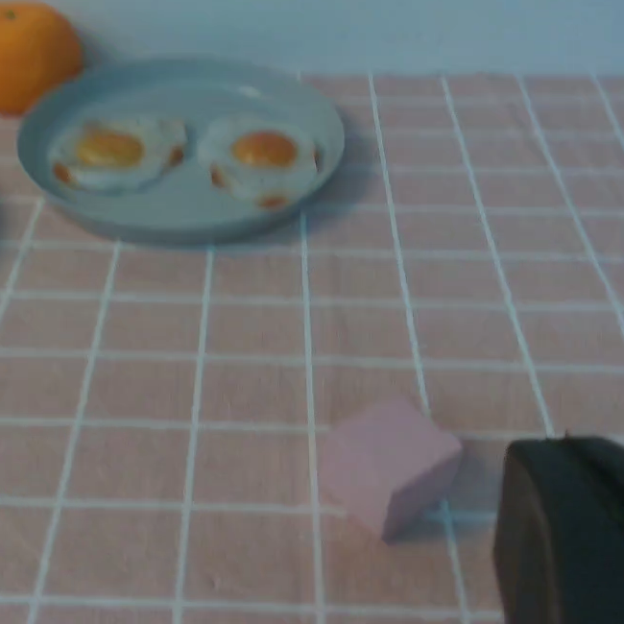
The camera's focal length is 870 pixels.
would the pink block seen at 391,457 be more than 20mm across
Yes.

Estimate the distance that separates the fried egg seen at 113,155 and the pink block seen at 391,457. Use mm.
275mm.

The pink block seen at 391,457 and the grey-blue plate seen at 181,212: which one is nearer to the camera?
The pink block.

